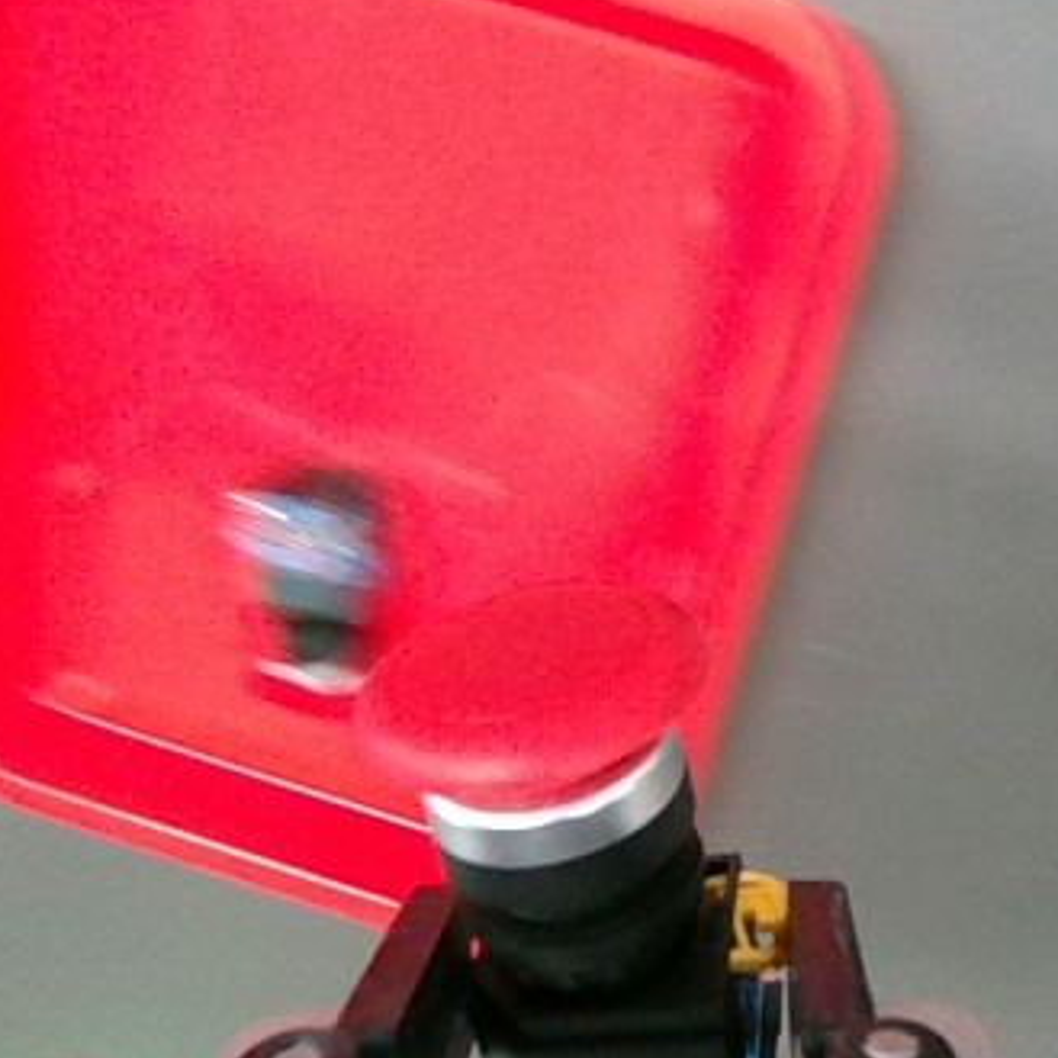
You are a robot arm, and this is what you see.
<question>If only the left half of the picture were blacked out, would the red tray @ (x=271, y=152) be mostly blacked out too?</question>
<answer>yes</answer>
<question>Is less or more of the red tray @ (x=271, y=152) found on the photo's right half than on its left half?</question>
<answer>less</answer>
